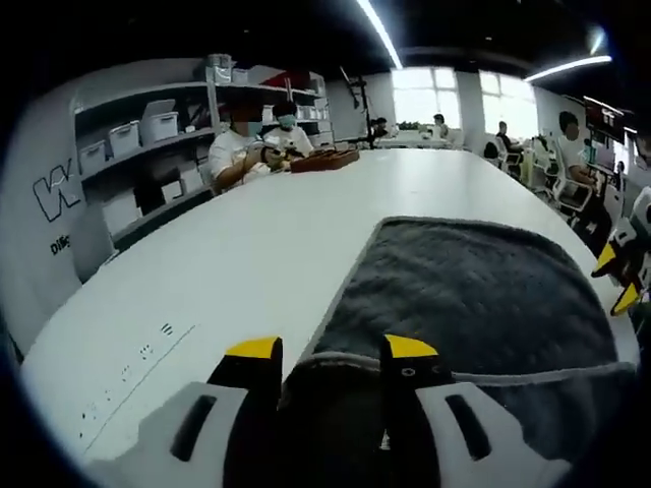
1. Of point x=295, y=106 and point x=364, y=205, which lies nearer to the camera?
Point x=364, y=205.
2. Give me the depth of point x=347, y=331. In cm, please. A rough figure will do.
About 17cm.
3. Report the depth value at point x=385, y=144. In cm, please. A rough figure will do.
About 260cm.
